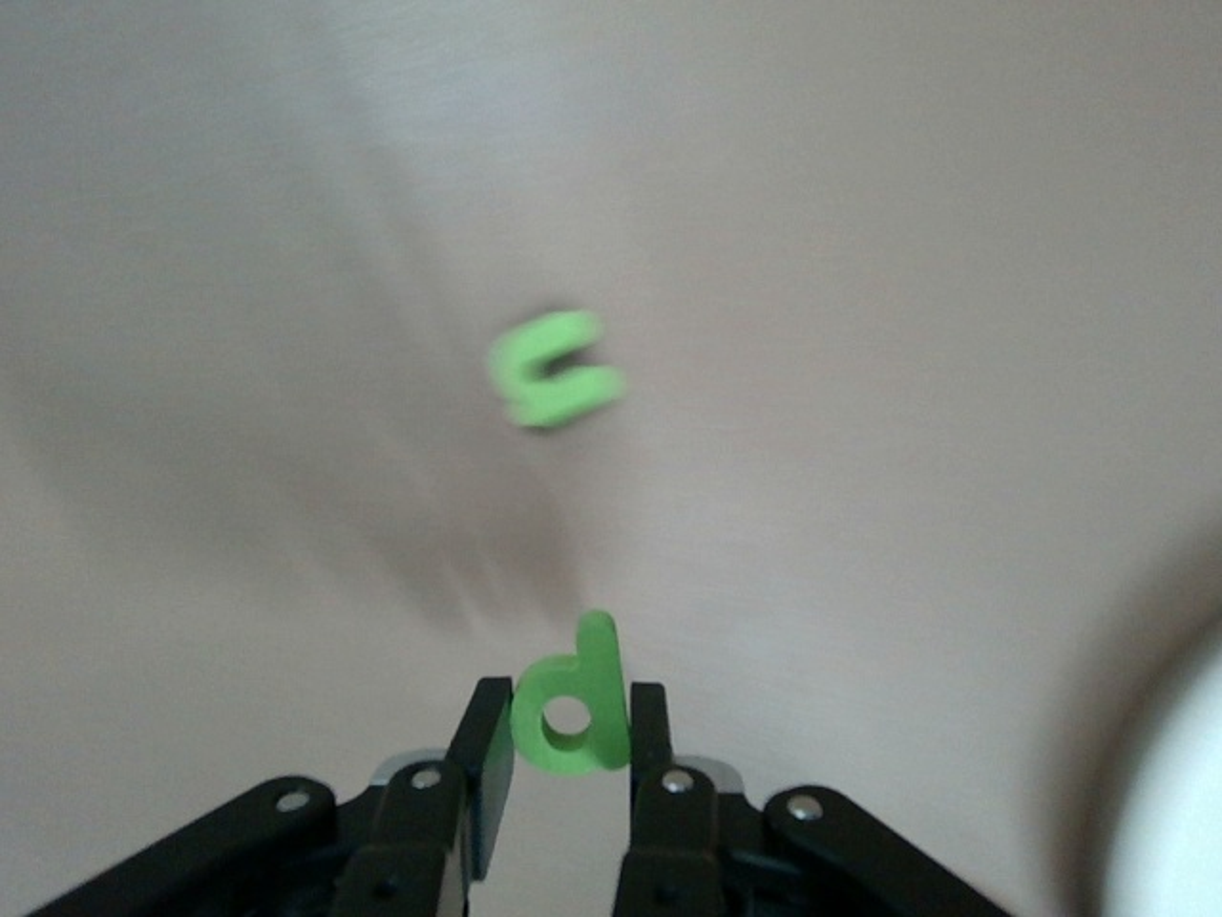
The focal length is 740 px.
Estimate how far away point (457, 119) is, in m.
0.169
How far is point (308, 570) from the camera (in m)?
0.182
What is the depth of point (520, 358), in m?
0.179
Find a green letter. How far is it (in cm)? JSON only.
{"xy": [587, 677], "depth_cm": 14.9}
